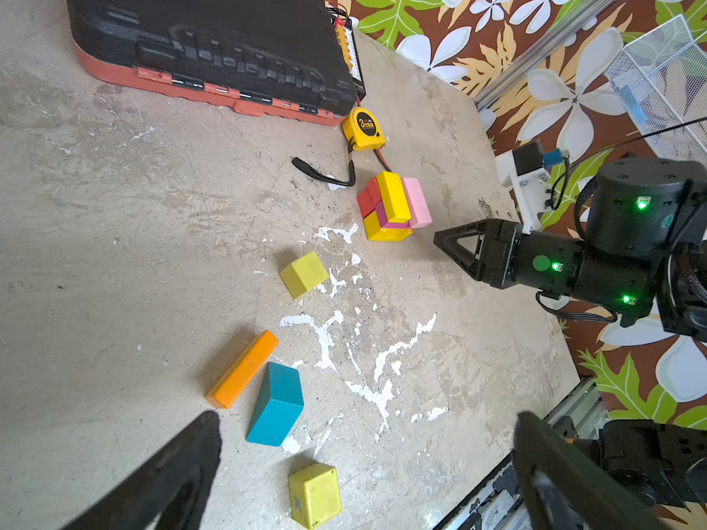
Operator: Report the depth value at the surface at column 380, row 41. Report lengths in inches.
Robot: 24.4
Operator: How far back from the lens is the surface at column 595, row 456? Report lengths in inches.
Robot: 15.8
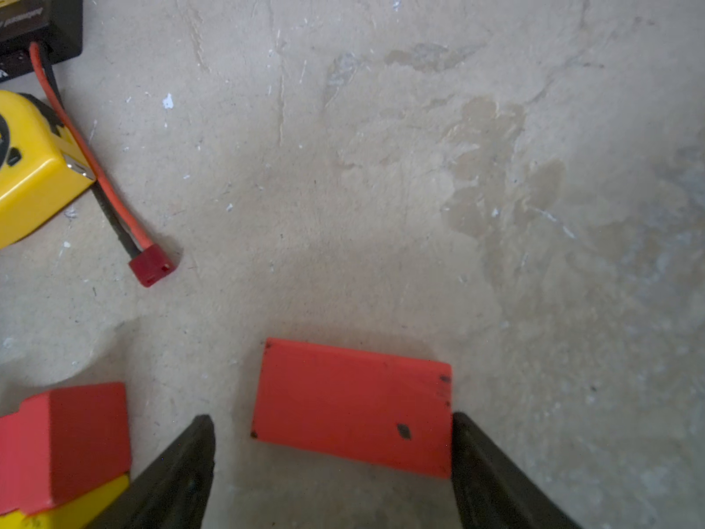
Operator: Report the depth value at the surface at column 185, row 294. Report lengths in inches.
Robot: 4.6
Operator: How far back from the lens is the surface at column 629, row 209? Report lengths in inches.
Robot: 4.6
